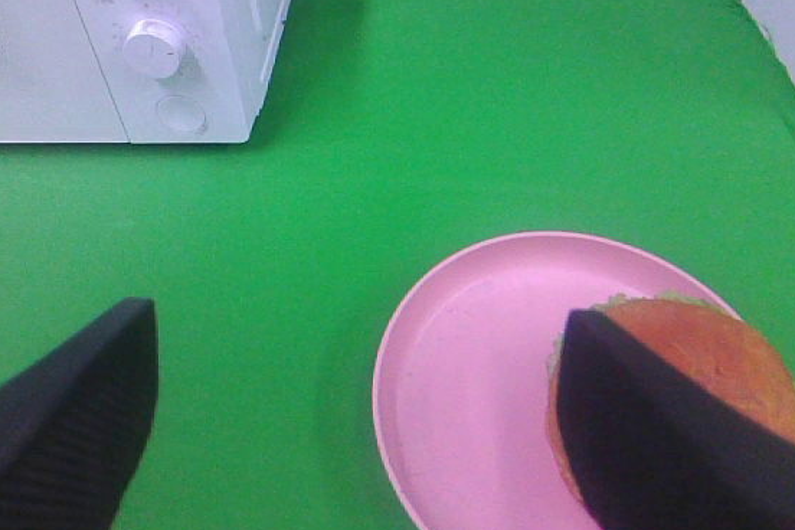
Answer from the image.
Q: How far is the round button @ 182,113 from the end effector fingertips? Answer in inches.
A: 17.0 inches.
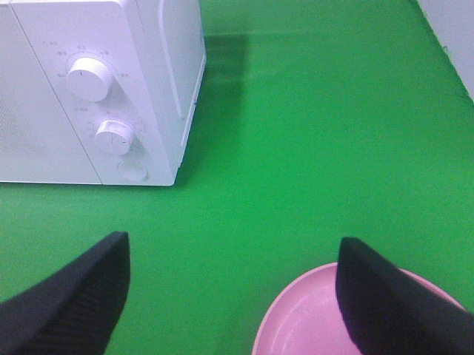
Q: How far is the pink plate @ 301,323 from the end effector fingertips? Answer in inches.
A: 10.6 inches.
